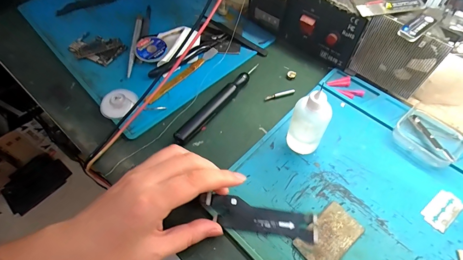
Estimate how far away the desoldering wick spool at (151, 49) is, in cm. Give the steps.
Edge pixels: (135, 49), (167, 49)
Actual size parallel to the image plane ≈ 4.5 cm
Apparent size = 167 - 135 = 32 px
Focal length ≈ 280 px
Depth = focal length * actual size / apparent size = 280 * 4.5 / 32 = 39.4 cm
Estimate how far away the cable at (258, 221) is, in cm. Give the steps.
Edge pixels: (202, 206), (316, 229)
Actual size parallel to the image plane ≈ 10.9 cm
Apparent size = sqrt((316 - 202)^2 + (229 - 206)^2) = 116 px
Depth = focal length * actual size / apparent size = 280 * 10.9 / 116 = 26.3 cm
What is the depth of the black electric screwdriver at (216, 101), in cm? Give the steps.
Edge pixels: (174, 142), (258, 64)
Actual size parallel to the image plane ≈ 13.8 cm
Apparent size = sqrt((258 - 174)^2 + (142 - 64)^2) = 115 px
Depth = focal length * actual size / apparent size = 280 * 13.8 / 115 = 33.6 cm
